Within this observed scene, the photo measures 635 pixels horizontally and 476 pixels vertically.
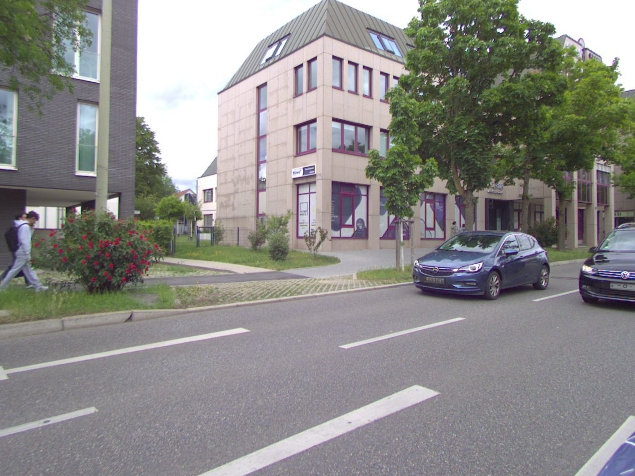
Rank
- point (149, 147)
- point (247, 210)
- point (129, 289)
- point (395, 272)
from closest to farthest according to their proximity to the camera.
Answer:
point (129, 289) < point (395, 272) < point (247, 210) < point (149, 147)

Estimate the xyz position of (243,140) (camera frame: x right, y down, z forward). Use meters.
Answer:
(-5.06, -6.35, 29.63)

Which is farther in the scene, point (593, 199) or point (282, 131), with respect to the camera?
point (593, 199)

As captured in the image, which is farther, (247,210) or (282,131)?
(247,210)

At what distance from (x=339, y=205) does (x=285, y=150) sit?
462cm

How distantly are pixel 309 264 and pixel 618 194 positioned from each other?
42.0 m

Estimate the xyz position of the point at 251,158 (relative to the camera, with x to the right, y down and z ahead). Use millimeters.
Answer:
(-4356, -4998, 28805)

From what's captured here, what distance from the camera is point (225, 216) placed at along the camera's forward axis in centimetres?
3151

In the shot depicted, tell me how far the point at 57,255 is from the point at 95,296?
1188mm

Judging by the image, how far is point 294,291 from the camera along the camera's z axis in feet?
32.6

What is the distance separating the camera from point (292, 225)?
997 inches

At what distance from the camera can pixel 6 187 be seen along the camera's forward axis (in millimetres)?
15280

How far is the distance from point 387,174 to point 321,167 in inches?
355

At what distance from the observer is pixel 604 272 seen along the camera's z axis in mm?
9215

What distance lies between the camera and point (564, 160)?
82.4 ft

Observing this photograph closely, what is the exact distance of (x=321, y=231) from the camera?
19.4 metres

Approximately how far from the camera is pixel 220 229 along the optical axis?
2880 centimetres

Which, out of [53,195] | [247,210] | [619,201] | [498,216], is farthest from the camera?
[619,201]

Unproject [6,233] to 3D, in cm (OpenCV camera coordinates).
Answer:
(-669, -8, 907)

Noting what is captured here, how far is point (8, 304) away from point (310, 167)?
60.0ft

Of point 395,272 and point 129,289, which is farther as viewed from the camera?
point 395,272

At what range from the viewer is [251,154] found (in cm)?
2877

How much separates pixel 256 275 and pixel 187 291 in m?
5.06
